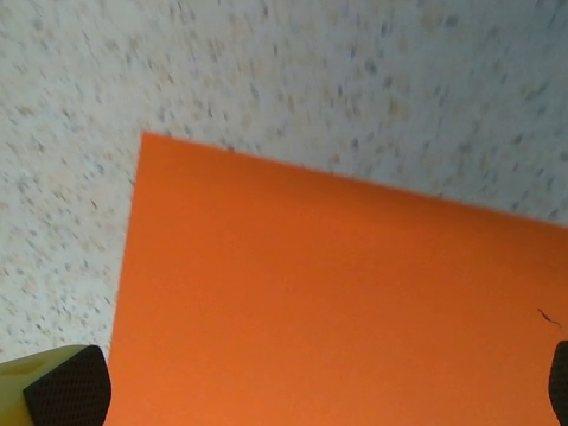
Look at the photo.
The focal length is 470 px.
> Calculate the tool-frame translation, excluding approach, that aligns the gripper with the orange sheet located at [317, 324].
Left by 0.4 centimeters and down by 4.0 centimeters.
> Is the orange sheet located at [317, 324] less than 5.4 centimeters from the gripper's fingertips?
No.
